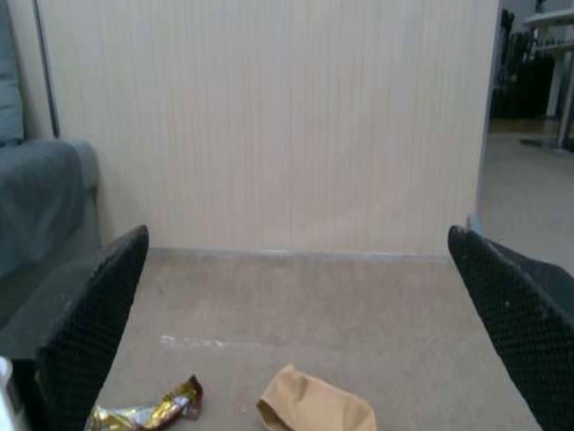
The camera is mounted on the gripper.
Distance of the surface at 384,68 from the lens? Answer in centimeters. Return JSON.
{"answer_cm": 99.4}

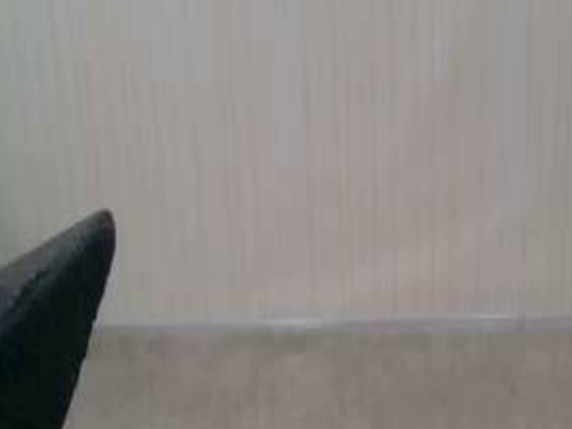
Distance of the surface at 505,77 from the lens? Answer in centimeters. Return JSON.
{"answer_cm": 101.1}

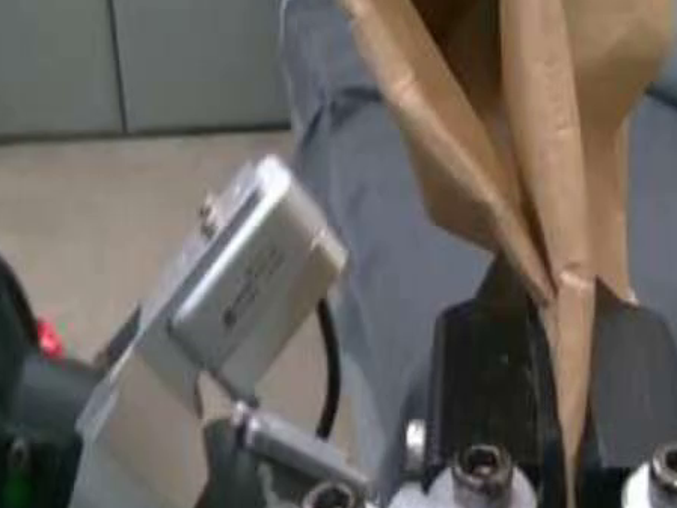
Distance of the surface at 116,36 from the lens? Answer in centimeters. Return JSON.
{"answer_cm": 177.1}

